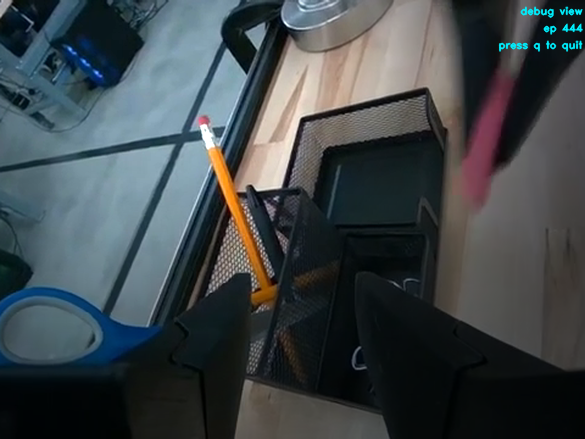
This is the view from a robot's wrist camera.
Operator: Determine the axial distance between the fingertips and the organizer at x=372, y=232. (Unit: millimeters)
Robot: roughly 130 millimeters
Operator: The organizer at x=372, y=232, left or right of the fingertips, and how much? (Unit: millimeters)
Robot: right by 53 millimeters
